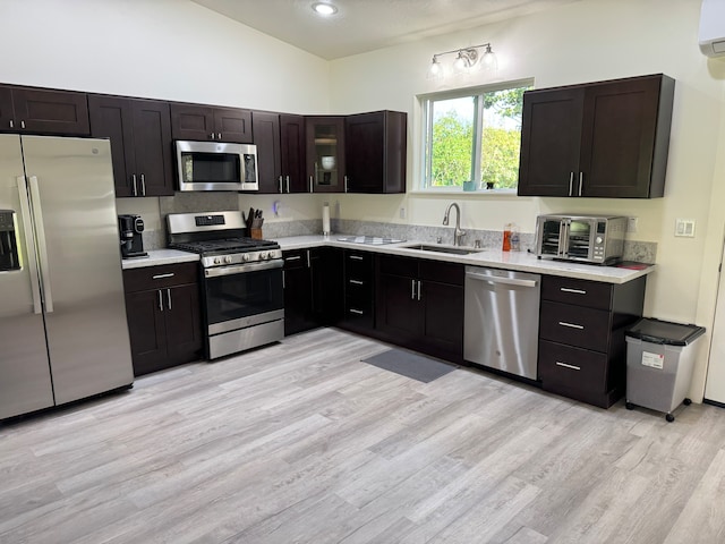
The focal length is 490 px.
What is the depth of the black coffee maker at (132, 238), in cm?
380.1
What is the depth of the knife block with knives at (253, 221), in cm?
484.0
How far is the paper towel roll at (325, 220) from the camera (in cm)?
535.2
